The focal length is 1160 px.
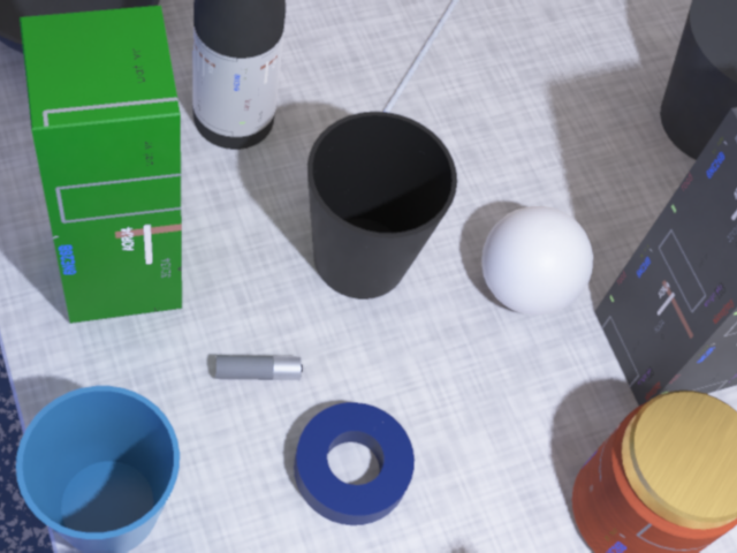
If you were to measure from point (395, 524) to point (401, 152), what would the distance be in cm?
21.7

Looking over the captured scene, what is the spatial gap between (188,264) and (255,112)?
0.347 ft

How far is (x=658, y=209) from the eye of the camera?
787mm

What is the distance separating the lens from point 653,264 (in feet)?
2.16

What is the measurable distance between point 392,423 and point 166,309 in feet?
0.50

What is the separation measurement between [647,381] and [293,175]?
0.26m

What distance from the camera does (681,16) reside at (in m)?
0.88

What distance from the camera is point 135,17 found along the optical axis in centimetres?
55.5

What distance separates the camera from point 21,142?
74.5 cm

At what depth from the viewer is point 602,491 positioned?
623 mm

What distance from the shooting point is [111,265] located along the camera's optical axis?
0.64 metres

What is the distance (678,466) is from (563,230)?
6.37 inches

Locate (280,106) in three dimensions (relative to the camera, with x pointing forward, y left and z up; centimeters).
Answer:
(78.6, 6.0, 11.5)

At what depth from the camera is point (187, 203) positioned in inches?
29.12

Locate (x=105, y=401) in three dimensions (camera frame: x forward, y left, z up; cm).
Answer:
(59.8, 13.7, -6.5)

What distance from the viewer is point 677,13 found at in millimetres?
876

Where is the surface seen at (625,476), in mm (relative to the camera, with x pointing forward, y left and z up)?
(601, -132, -102)
